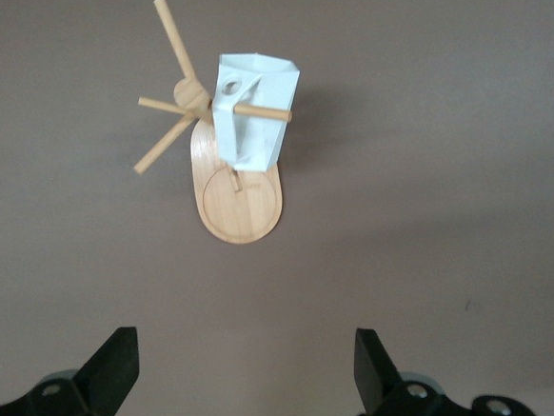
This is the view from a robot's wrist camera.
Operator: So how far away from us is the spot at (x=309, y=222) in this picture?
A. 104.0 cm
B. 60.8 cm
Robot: B. 60.8 cm
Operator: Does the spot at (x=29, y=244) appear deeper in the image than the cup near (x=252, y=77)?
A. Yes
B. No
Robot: A. Yes
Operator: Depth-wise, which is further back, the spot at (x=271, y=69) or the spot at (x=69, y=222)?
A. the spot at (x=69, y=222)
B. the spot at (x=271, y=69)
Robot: A. the spot at (x=69, y=222)
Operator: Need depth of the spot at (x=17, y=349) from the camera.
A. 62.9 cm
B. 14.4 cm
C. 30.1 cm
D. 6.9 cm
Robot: A. 62.9 cm
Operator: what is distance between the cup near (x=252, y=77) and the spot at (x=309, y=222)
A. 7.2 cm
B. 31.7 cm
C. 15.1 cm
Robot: B. 31.7 cm
